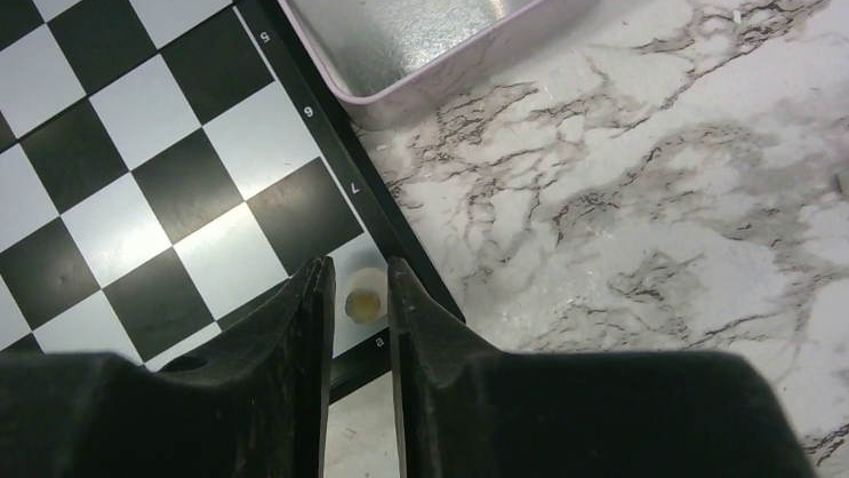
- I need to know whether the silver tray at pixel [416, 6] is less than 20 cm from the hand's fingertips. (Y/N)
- Y.
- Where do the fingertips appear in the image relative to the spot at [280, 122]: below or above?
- In the image, the fingertips are below the spot at [280, 122].
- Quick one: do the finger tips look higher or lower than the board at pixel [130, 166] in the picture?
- The finger tips are lower in the picture.
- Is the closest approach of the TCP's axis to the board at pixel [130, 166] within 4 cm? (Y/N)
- N.
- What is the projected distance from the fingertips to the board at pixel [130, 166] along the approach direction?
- 4.5 cm or so.
